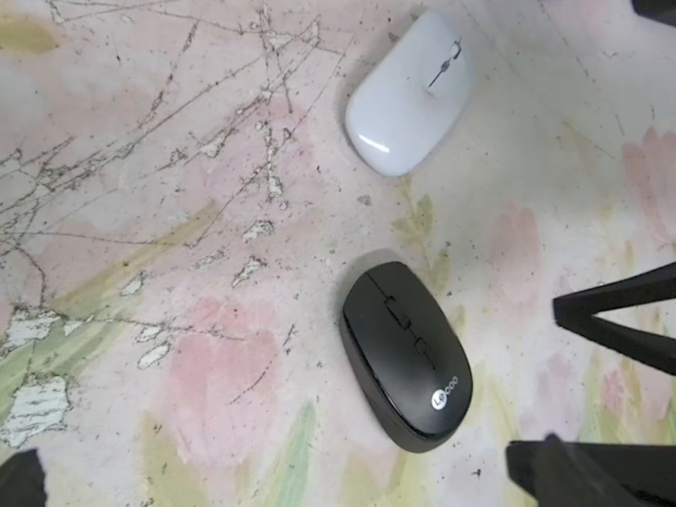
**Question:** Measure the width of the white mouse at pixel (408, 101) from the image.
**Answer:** 2.2 in

